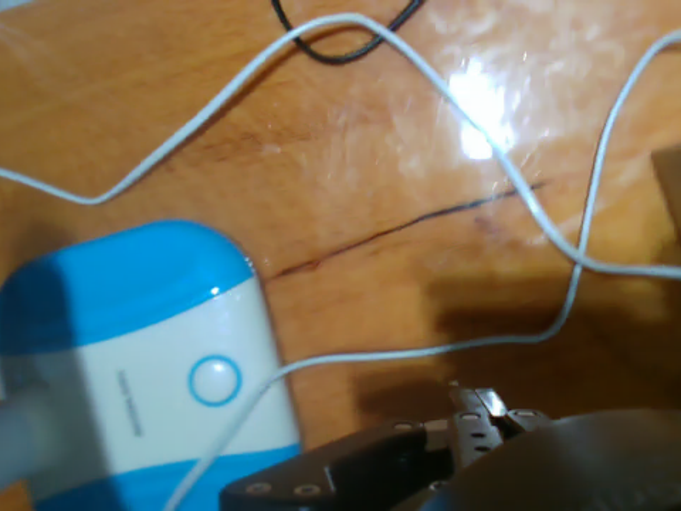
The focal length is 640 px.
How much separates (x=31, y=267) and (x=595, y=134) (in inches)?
11.92

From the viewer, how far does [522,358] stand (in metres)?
0.330

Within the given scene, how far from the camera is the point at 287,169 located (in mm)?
346

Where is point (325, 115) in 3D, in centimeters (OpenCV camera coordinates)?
(-0.8, -7.4, 33.9)

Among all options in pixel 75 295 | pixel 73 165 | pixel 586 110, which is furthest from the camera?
pixel 73 165

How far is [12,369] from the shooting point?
1.158 feet

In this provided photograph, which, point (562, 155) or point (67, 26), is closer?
point (562, 155)

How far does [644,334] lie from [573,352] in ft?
0.117

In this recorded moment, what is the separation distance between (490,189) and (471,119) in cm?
3.6

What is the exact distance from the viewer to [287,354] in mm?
355

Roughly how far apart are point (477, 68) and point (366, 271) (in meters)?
0.118

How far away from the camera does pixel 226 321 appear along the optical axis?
331 mm

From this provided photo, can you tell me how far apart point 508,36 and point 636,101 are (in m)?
0.070

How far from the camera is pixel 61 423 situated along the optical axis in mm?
341

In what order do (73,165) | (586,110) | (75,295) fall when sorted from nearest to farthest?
(586,110)
(75,295)
(73,165)

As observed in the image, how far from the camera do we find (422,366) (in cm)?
34.1

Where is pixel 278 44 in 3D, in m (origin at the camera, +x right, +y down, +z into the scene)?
(-0.031, -0.107, 0.329)

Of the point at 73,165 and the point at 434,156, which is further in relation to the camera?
the point at 73,165

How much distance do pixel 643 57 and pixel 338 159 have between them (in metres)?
0.158

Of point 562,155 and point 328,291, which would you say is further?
point 328,291

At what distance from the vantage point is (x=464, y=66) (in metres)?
0.323

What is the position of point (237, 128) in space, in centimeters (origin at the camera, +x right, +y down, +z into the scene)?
(-5.5, -6.9, 34.9)

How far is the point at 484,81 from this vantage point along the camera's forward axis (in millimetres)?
322
